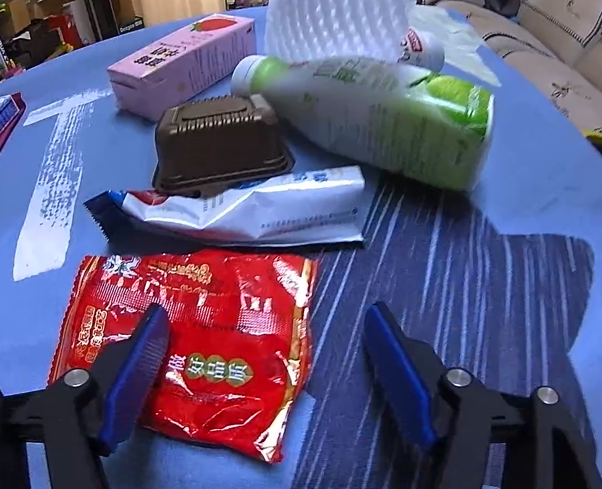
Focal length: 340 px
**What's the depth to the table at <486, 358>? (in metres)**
Roughly 0.123 metres from the viewpoint.

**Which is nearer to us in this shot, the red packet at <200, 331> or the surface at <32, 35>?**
The red packet at <200, 331> is nearer.

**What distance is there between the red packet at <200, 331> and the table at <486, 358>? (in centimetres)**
Around 11.7 centimetres, point to point.

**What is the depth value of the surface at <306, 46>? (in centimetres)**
The depth is 17.2 centimetres.

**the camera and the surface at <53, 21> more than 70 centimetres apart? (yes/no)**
Yes

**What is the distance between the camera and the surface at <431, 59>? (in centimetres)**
Its depth is about 22.3 centimetres.

